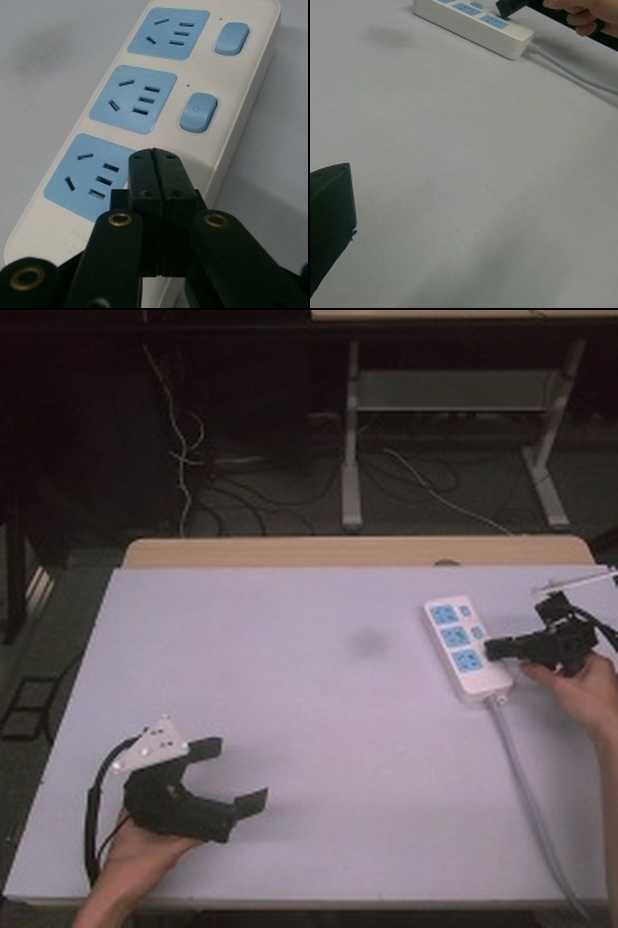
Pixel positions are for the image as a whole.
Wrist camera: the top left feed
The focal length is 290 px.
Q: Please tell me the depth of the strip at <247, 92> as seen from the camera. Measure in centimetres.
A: 12.5 centimetres
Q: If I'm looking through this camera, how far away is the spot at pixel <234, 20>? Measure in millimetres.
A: 143 millimetres
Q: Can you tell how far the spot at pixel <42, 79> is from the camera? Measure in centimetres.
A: 19.9 centimetres
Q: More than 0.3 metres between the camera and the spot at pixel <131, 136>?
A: No
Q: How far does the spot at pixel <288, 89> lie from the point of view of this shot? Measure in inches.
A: 6.0 inches
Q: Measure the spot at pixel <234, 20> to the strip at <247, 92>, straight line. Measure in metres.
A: 0.043 metres
